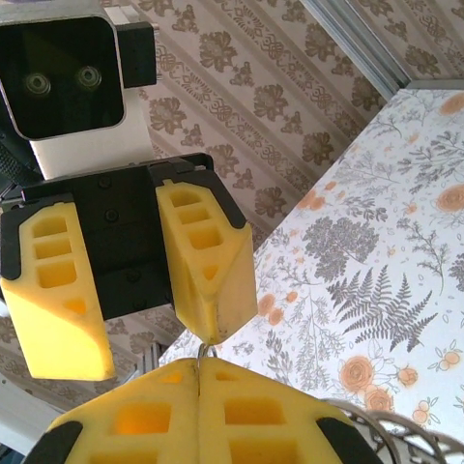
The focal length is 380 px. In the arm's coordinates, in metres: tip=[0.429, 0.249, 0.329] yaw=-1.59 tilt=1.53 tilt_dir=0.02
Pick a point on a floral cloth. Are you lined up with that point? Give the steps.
Floral cloth: pixel (378, 318)
Going straight down, the gripper lands: right of the picture
Error right in the picture ≈ -0.017 m
Error up in the picture ≈ 0.269 m
Picture right, in the arm's axes = (cos(yaw), sin(yaw)) = (cos(-1.59), sin(-1.59)) = (-0.019, -1.000)
Picture up, in the arm's axes = (-sin(yaw), cos(yaw)) = (1.000, -0.019)
Move = error right × picture right + error up × picture up = -0.017 × (-0.019, -1.000) + 0.269 × (1.000, -0.019) = (0.269, 0.012) m
Goal = tip + move = (0.429, 0.249) + (0.269, 0.012) = (0.698, 0.261) m
Length of the move = √(0.269² + 0.012²) = 0.269 m
Lined up (within 0.02 m)? 0.269 ≥ 0.02, so no
